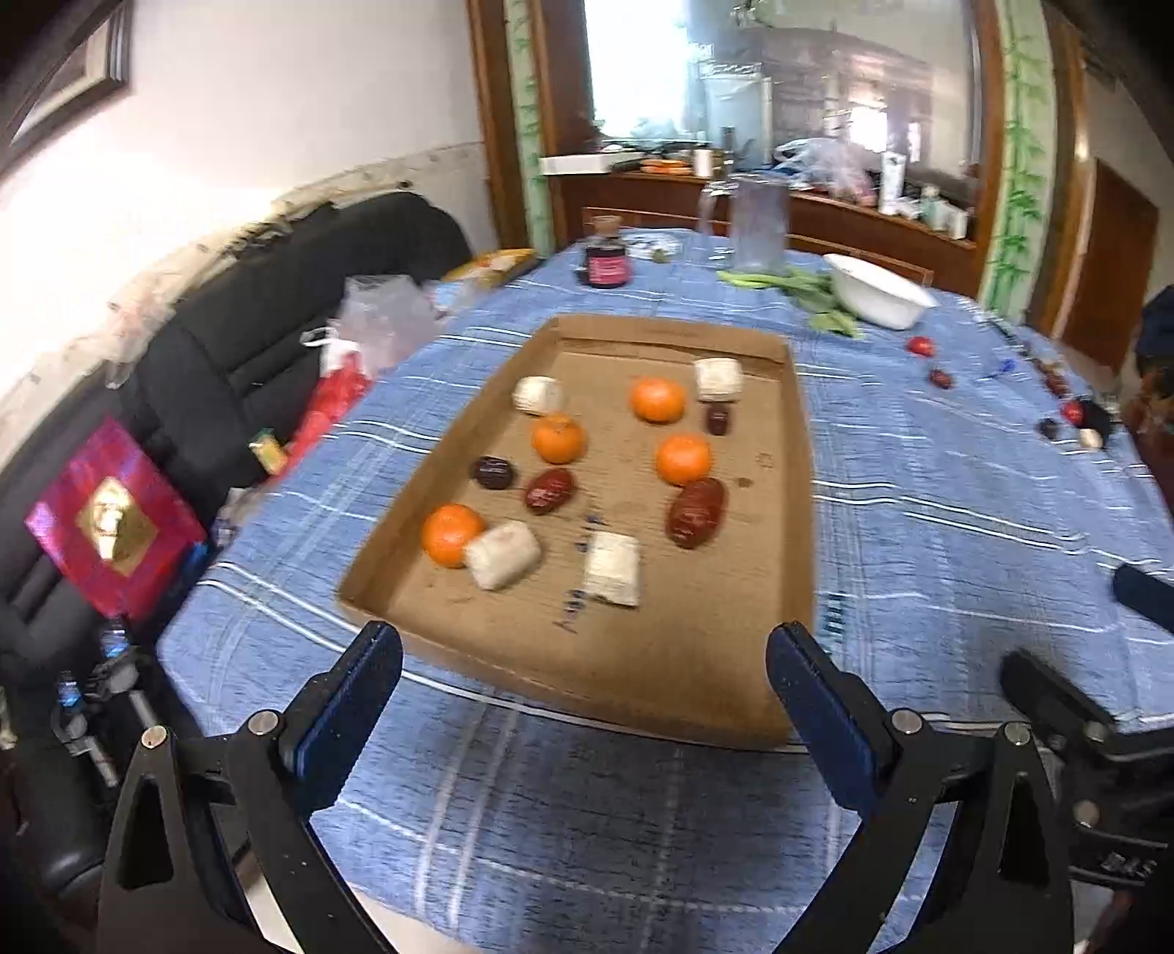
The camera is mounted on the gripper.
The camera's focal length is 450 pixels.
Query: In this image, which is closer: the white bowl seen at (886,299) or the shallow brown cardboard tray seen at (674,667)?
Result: The shallow brown cardboard tray.
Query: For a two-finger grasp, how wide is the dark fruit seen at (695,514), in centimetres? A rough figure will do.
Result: Roughly 3 centimetres.
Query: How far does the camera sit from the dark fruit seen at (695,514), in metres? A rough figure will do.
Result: Roughly 0.22 metres.
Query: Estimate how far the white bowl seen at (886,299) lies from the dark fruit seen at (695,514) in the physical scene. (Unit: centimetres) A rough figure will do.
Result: Roughly 40 centimetres.
